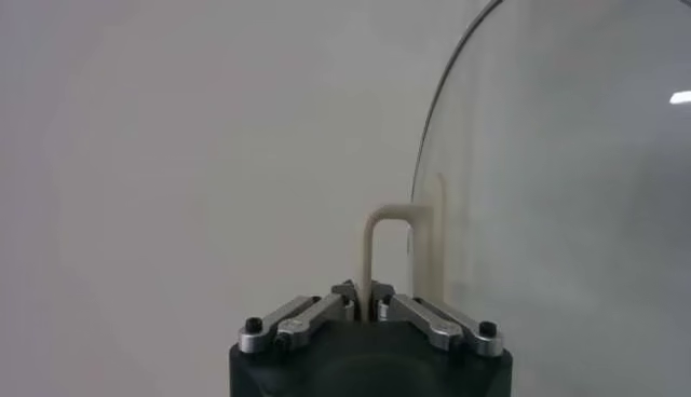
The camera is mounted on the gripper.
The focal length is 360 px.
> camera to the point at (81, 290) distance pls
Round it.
It's 0.54 metres away.
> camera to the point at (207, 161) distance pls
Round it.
It's 0.52 metres away.
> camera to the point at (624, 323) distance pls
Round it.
It's 0.26 metres away.
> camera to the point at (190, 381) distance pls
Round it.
It's 0.56 metres away.
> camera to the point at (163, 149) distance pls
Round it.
It's 0.52 metres away.
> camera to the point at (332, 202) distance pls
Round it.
It's 0.53 metres away.
